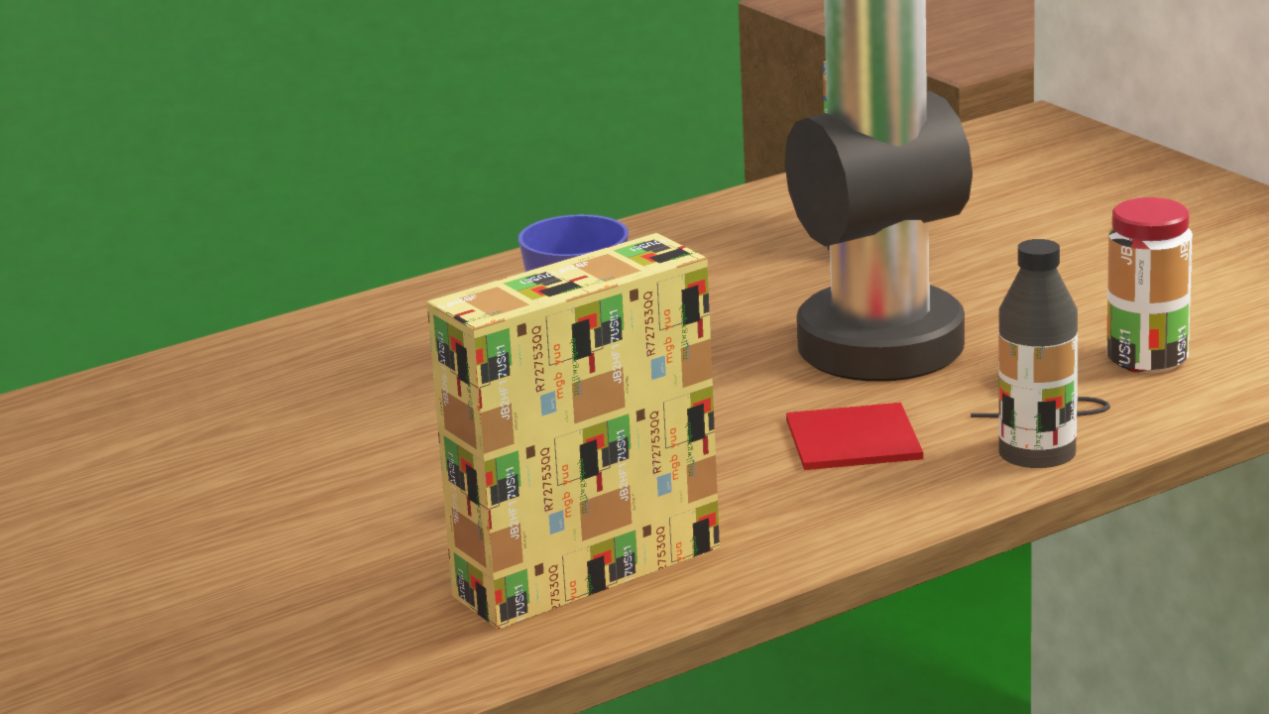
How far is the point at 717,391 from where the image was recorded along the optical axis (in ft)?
7.453

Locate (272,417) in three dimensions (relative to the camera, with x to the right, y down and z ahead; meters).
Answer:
(-0.283, 0.048, 2.268)

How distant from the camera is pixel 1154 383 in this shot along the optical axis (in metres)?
2.244

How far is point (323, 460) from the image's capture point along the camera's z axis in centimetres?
219.3

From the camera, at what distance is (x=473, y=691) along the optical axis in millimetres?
1868

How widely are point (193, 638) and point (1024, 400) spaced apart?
2.027 feet

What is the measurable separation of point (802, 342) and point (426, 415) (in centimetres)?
30.4

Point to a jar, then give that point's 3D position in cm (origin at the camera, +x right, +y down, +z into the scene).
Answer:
(1149, 285), at (39.5, -5.5, 222.4)

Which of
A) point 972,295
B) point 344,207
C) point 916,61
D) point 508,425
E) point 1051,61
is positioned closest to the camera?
point 508,425

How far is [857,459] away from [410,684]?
0.424 metres

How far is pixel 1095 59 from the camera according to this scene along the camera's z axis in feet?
9.100

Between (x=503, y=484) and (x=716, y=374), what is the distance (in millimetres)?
430

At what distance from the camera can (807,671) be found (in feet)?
10.711

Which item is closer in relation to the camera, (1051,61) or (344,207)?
(1051,61)

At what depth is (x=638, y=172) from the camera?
15.646 ft

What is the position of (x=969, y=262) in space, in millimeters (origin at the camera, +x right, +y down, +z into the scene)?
(287, -81, 2487)

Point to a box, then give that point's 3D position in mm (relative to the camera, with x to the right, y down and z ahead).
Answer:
(575,426), at (-39, 46, 1924)

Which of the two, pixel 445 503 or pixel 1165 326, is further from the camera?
pixel 1165 326

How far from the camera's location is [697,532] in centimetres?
201.5
